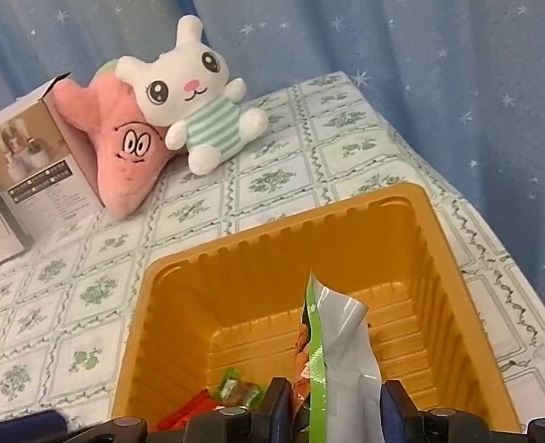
<question>Find a snack packet and give the pixel. Write "absent" for anything that's not in the picture.</question>
<answer>(343, 409)</answer>
<question>Locate the tray and estimate the distance from the camera (inches). Write "absent" for anything that's not in the picture.</question>
<answer>(286, 242), 13.4 in</answer>
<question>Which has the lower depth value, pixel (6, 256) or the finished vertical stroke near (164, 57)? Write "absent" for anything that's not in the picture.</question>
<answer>absent</answer>
<question>Camera-wise, pixel (88, 402) or pixel (442, 250), which is closer?</question>
<answer>pixel (442, 250)</answer>
